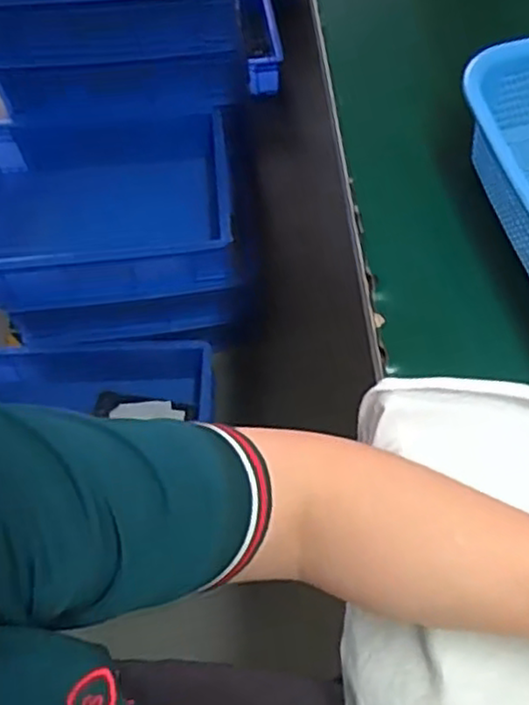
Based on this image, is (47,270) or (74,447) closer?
(74,447)

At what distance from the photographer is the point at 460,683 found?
0.338 meters

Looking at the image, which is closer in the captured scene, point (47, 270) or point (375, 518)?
point (375, 518)

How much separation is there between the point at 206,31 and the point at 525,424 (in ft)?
2.995

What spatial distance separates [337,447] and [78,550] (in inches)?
5.62

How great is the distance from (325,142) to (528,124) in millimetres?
1018

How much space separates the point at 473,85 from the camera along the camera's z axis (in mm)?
456

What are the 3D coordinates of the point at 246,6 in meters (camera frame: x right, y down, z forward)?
(-0.040, -0.856, 1.725)

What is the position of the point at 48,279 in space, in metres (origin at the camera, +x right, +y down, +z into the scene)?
(-0.317, -0.110, 1.078)

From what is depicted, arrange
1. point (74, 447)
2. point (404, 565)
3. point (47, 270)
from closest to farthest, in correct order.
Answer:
point (74, 447) < point (404, 565) < point (47, 270)

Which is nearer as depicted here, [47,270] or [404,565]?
[404,565]

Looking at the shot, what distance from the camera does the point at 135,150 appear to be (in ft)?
4.068

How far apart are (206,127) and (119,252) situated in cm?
29.7

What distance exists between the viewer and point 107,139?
4.022ft

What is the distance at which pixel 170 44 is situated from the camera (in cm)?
110.6

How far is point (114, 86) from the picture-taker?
45.66 inches

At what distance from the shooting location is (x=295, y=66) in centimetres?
153.9

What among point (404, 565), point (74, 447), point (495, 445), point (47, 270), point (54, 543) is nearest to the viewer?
point (54, 543)

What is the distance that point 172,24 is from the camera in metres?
1.078

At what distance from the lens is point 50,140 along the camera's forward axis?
4.017 ft

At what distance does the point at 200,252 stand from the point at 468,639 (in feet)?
2.576

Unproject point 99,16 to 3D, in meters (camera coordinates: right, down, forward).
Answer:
(-0.242, -0.503, 1.066)

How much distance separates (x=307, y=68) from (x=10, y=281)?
0.842 meters
